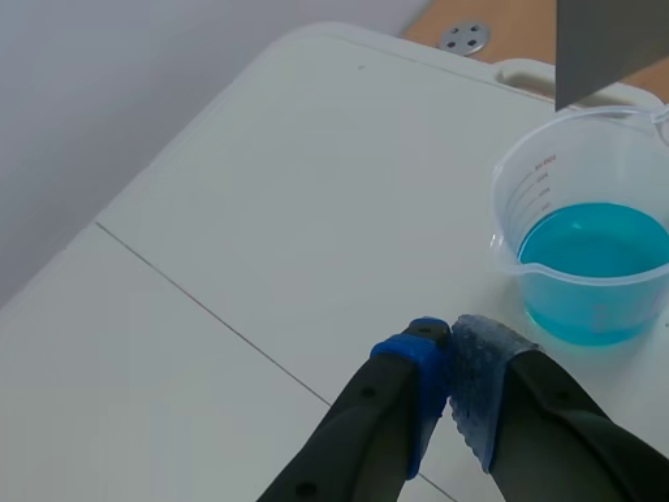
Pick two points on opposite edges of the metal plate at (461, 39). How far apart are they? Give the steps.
Physical size ≈ 7.6 cm
Edge pixels: (440, 38), (488, 38)
Size in pixels = 488 − 440 = 48 px
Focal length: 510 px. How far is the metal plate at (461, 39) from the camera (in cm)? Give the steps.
Distance from the camera = focal length × physical size / size in pixels = 510 × 7.6 / 48 = 80.8 cm
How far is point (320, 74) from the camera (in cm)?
44.1
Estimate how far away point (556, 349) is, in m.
0.275
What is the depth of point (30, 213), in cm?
50.9
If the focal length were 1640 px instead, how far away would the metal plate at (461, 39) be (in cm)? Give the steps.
Distance from the camera = focal length × physical size / size in pixels = 1640 × 7.6 / 48 = 259.7 cm
